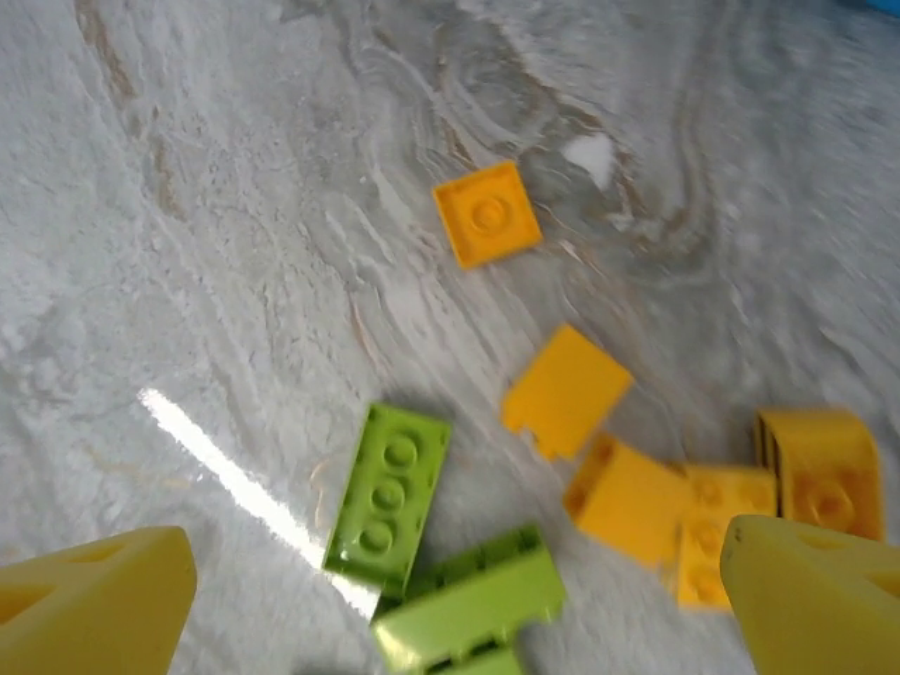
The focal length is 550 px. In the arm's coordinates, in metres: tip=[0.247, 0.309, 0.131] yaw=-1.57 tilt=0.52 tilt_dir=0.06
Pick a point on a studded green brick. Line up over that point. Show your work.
Studded green brick: at (387, 495)
Where the gripper would land: (466, 454)
Offset right in the picture ≈ -0.029 m
Offset up in the picture ≈ -0.013 m
Picture right, in the arm's axes = (cos(yaw), sin(yaw)) = (cos(-1.57), sin(-1.57)) = (0.001, -1.000)
Picture up, in the arm's axes = (-sin(yaw), cos(yaw)) = (1.000, 0.001)
Move = offset right * picture right + offset up * picture up = -0.029 * (0.001, -1.000) + (-0.013) * (1.000, 0.001) = (-0.013, 0.029) m
New position = tip + move = (0.247, 0.309) + (-0.013, 0.029) = (0.234, 0.338) m
Distance to move = sqrt((-0.013)^2 + 0.029^2) = 0.032 m
Lined up already (within 0.02 m)? 0.032 >= 0.02, so no
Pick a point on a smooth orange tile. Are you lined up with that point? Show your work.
Smooth orange tile: at (566, 390)
Where the gripper would land: (466, 454)
Offset right in the picture ≈ 0.036 m
Offset up in the picture ≈ 0.024 m
Picture right, in the arm's axes = (cos(yaw), sin(yaw)) = (cos(-1.57), sin(-1.57)) = (0.001, -1.000)
Picture up, in the arm's axes = (-sin(yaw), cos(yaw)) = (1.000, 0.001)
Move = offset right * picture right + offset up * picture up = 0.036 * (0.001, -1.000) + 0.024 * (1.000, 0.001) = (0.024, -0.036) m
New position = tip + move = (0.247, 0.309) + (0.024, -0.036) = (0.271, 0.273) m
Distance to move = sqrt(0.024^2 + (-0.036)^2) = 0.043 m
Lined up (within 0.02 m)? 0.043 >= 0.02, so no
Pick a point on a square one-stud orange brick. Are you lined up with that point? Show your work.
Square one-stud orange brick: at (485, 214)
Where the gripper would land: (466, 454)
Offset right in the picture ≈ 0.009 m
Offset up in the picture ≈ 0.089 m
Picture right, in the arm's axes = (cos(yaw), sin(yaw)) = (cos(-1.57), sin(-1.57)) = (0.001, -1.000)
Picture up, in the arm's axes = (-sin(yaw), cos(yaw)) = (1.000, 0.001)
Move = offset right * picture right + offset up * picture up = 0.009 * (0.001, -1.000) + 0.089 * (1.000, 0.001) = (0.089, -0.009) m
New position = tip + move = (0.247, 0.309) + (0.089, -0.009) = (0.336, 0.300) m
Distance to move = sqrt(0.089^2 + (-0.009)^2) = 0.089 m
Lined up (within 0.02 m)? 0.089 >= 0.02, so no
